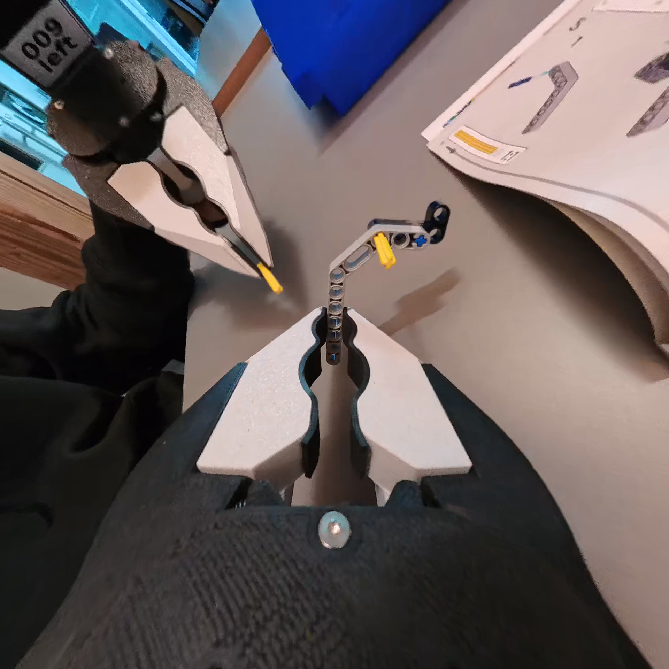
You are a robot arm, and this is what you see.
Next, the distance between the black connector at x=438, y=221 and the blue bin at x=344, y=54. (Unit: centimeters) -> 21.0 cm
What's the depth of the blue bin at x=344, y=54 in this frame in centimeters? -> 22.1 cm
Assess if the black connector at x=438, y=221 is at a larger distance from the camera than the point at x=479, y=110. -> no
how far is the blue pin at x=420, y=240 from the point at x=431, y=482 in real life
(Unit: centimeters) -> 8.7 cm
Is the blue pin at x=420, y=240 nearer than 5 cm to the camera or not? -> no
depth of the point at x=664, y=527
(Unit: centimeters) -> 7.7 cm
